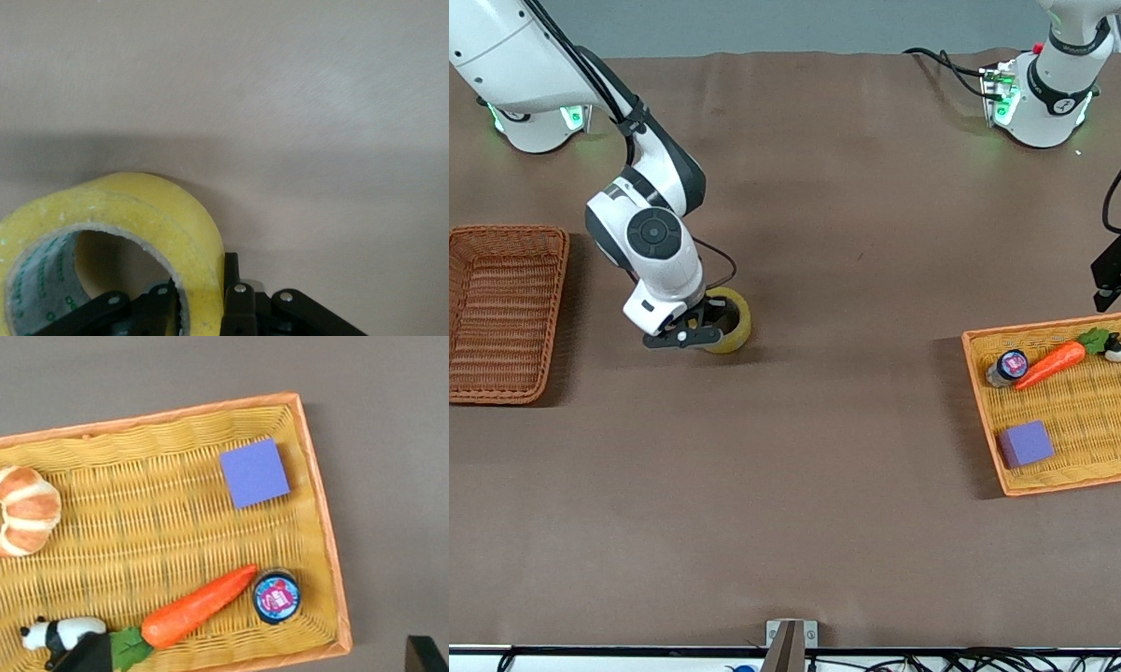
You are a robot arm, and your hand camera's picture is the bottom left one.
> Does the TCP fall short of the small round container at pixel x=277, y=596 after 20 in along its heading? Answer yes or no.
No.
